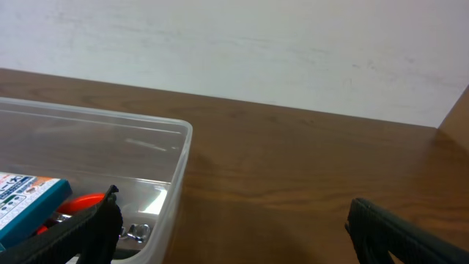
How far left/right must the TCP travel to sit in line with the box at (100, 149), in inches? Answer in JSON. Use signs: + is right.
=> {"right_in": -6.9}
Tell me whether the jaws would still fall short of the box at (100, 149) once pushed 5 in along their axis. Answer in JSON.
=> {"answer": true}
